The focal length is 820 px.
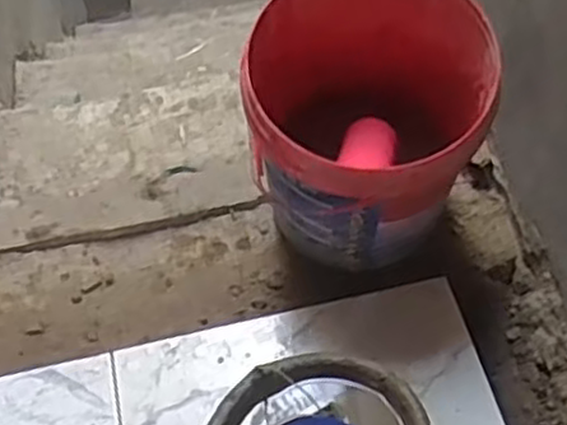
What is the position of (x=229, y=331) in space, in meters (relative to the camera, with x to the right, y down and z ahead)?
(-0.077, 0.173, 1.169)

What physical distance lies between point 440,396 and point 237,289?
354 mm

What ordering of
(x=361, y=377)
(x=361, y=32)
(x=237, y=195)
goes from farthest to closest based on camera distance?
1. (x=237, y=195)
2. (x=361, y=32)
3. (x=361, y=377)

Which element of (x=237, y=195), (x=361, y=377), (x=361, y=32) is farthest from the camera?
(x=237, y=195)

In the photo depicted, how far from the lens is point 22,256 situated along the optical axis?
51.08 inches

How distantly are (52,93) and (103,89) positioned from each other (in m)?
0.106

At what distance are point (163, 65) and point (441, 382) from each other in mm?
970

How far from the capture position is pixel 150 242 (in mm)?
1310

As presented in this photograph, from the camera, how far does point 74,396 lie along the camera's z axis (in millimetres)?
1124

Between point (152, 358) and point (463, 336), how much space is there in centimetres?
44.1

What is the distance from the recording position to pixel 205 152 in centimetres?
141.6

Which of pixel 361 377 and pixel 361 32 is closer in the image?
pixel 361 377

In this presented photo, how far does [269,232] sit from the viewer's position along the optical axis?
51.16 inches

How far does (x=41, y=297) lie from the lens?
1.278m

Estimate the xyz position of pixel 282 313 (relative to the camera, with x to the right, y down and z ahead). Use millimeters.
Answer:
(-2, 148, 1176)

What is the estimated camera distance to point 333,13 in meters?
1.132

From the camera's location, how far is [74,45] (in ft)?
7.047

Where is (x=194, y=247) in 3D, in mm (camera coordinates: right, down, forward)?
(-143, 57, 1302)

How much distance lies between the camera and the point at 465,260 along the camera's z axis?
1.224 m

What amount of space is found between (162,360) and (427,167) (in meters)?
0.475

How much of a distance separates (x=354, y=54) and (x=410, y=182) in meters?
0.303

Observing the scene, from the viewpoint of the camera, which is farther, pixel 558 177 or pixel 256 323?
pixel 256 323
